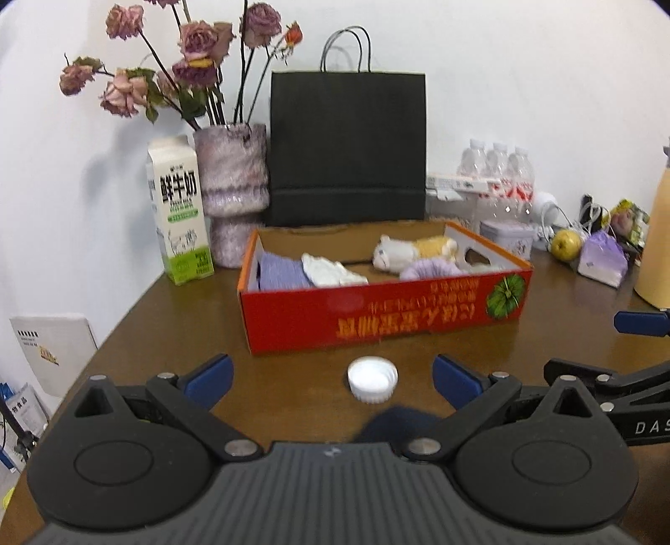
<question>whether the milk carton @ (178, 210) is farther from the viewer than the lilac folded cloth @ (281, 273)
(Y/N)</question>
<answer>Y</answer>
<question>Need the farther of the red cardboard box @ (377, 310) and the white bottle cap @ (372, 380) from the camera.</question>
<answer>red cardboard box</answer>
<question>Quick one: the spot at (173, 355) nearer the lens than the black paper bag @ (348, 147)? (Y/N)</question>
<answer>Y</answer>
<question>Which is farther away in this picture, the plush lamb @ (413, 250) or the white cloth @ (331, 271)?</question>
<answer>plush lamb</answer>
